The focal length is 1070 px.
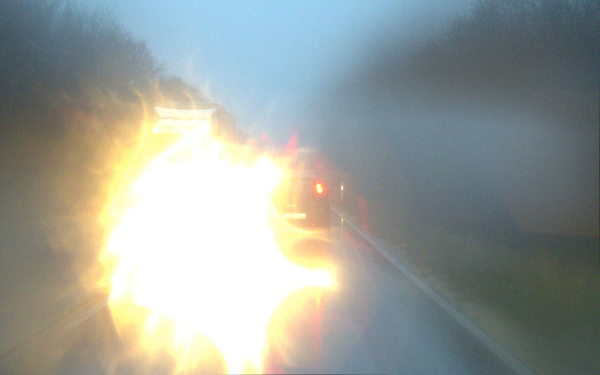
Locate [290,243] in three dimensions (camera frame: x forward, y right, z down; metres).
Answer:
(23.15, -0.17, 1.29)

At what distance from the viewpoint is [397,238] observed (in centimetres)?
2318

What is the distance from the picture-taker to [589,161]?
87.8ft

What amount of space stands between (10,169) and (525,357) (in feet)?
104

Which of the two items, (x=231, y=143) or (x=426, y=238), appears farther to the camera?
(x=231, y=143)

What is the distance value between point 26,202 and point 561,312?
94.9 ft

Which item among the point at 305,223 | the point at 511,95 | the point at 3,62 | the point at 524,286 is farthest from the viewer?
the point at 3,62

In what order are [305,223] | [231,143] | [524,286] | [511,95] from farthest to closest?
1. [231,143]
2. [511,95]
3. [305,223]
4. [524,286]

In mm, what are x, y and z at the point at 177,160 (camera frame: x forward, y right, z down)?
(40762, -4608, -866)

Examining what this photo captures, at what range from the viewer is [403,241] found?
74.3ft

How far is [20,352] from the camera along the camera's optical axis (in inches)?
353

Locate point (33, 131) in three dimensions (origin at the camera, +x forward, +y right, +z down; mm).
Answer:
(41153, -10163, -1987)

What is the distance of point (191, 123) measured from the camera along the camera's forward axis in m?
41.1

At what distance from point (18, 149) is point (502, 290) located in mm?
30121

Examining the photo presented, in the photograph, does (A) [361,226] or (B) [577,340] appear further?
(A) [361,226]

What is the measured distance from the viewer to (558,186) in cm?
2766

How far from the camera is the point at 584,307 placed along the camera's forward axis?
419 inches

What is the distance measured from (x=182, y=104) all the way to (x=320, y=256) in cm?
2140

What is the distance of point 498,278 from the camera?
14383 mm

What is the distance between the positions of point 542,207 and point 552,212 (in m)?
0.50

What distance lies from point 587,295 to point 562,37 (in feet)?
80.8

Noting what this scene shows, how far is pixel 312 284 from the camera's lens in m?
23.0

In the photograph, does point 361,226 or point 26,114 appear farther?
point 26,114
